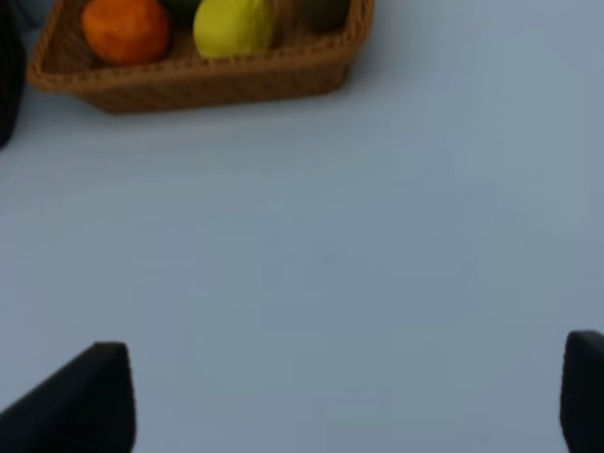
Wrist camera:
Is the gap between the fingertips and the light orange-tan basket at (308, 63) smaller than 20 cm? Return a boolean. false
